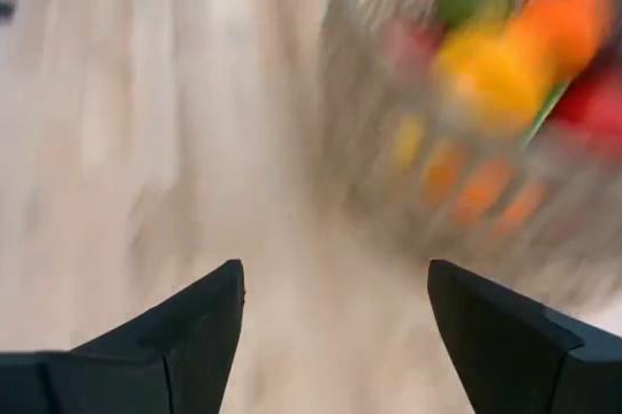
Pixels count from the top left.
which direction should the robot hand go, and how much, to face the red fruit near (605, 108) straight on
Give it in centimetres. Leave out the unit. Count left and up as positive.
-23.6, 2.6

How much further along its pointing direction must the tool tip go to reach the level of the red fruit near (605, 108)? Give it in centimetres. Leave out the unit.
22.3

